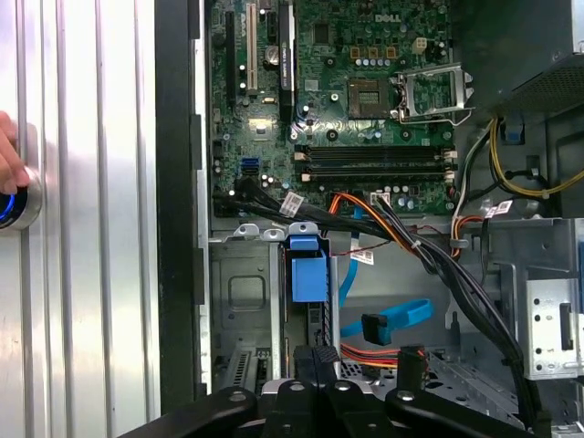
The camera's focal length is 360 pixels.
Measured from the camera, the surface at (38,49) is 37.2 cm away.
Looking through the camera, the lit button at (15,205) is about 34.1 cm away.
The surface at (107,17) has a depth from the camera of 37.6 cm.
